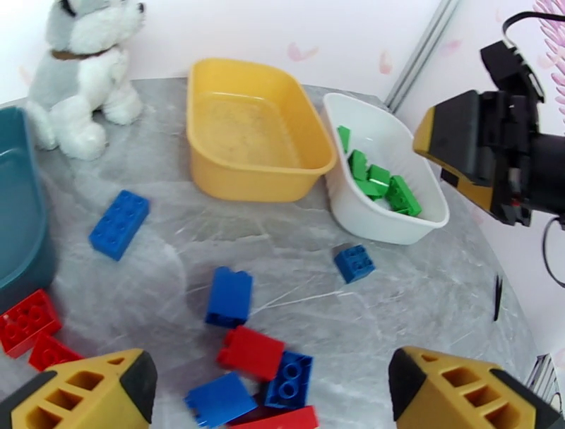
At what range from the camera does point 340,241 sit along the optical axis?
0.335 m

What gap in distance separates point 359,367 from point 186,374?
0.158 m

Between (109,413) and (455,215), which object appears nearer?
(109,413)

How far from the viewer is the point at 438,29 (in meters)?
0.479

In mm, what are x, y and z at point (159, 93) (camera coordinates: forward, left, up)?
(404, 179, 198)

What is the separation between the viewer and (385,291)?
0.311 meters

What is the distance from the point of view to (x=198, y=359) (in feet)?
0.699

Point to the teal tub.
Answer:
[18, 212]

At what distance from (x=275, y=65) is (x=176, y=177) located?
32.2 centimetres

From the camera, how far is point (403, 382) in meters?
0.079

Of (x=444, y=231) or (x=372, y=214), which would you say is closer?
(x=372, y=214)

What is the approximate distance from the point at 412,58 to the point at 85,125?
68.1 centimetres

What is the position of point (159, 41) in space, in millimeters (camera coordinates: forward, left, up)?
(376, 182, 283)

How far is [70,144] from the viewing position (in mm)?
261

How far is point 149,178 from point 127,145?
65mm

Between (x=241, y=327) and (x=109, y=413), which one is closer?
(x=109, y=413)

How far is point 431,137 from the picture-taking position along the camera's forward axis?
0.558 feet

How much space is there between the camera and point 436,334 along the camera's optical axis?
29.5 centimetres
